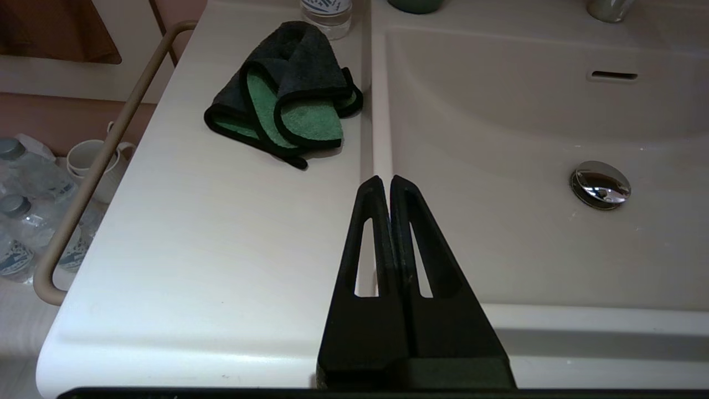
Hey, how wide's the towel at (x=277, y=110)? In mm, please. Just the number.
128
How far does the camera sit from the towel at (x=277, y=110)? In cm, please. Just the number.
33.3
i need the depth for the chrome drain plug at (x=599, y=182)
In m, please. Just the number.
0.436
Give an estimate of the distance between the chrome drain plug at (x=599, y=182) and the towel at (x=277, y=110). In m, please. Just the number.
0.393
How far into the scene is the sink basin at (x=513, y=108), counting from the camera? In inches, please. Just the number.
18.5
